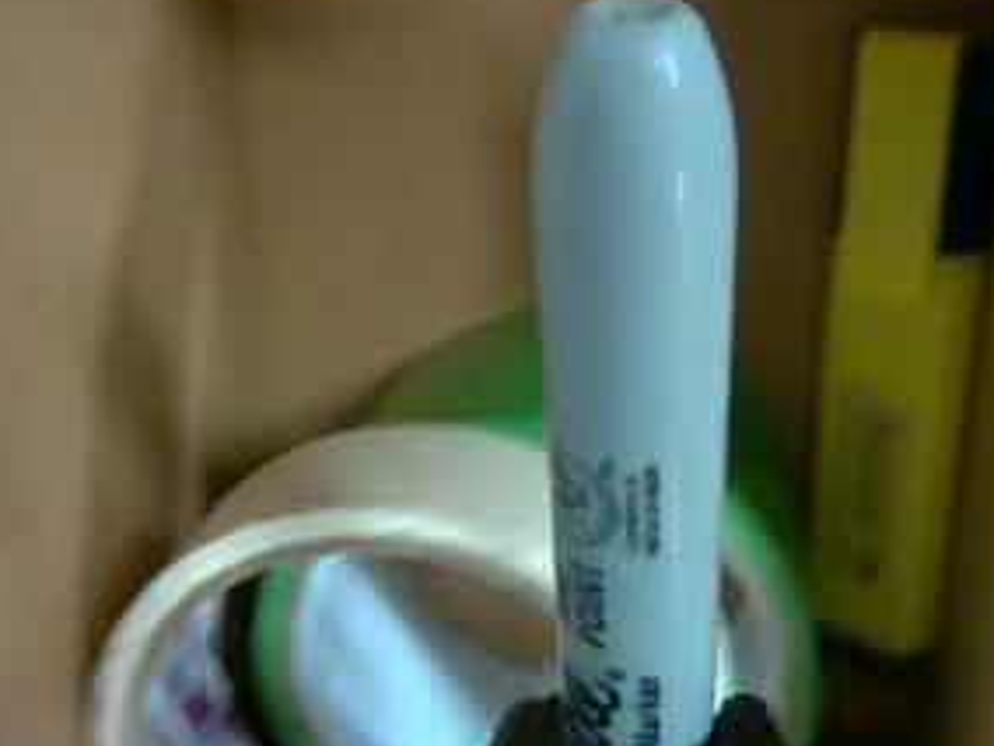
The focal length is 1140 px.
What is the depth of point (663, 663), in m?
0.080
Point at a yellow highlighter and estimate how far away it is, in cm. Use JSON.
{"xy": [929, 103], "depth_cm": 17.2}
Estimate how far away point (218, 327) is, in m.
0.212
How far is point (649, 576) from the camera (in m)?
0.078
